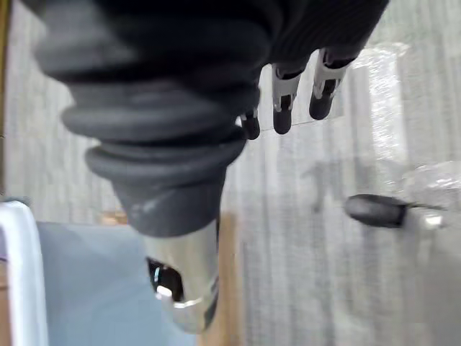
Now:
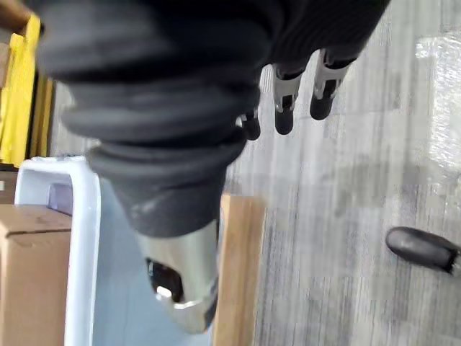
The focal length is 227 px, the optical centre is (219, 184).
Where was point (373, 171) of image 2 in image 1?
[328, 175]
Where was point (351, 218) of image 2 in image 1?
[315, 221]
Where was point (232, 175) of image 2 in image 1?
hidden
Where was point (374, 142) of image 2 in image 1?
[325, 148]
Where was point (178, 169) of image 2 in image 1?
on the gripper
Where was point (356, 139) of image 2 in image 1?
[309, 147]
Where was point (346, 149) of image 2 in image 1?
[302, 157]
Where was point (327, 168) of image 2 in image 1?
[288, 176]
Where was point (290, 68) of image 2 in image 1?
on the gripper
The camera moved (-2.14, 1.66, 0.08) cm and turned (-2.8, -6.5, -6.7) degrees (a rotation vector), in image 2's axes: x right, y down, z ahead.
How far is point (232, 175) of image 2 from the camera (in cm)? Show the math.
Same point in image 1: hidden, so can't triangulate
Depth ≈ 71.4 cm
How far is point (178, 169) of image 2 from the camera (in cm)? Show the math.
Same point in image 1: it moves with the camera, so can't triangulate
Depth ≈ 5.3 cm
